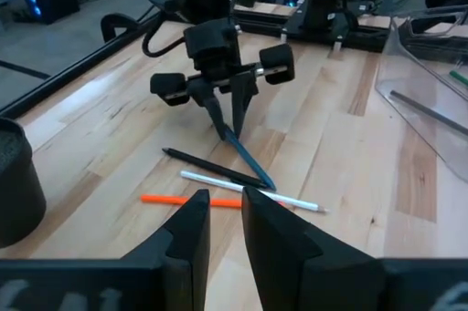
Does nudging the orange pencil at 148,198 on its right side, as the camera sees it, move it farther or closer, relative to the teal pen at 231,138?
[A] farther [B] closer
A
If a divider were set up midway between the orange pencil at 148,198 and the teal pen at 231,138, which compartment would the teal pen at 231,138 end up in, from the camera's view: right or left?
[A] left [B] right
B
